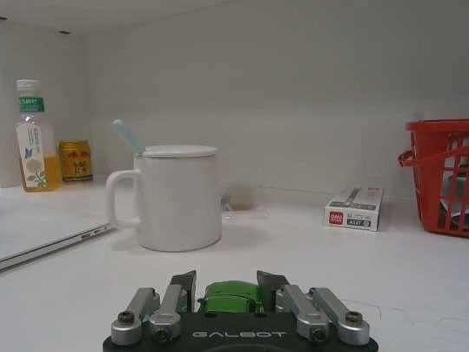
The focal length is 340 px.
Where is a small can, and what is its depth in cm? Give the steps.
Position in the image: (74, 161)
Endpoints: (73, 140), (77, 181)
Size in pixels = √((77 - 73)² + (181 - 140)²) = 41 px
Physical size ≈ 8.7 cm
Depth = focal length × physical size / size in pixels = 340 × 8.7 / 41 = 72.1 cm
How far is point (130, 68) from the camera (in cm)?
76.7
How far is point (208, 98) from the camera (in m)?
0.673
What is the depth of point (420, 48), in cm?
47.7
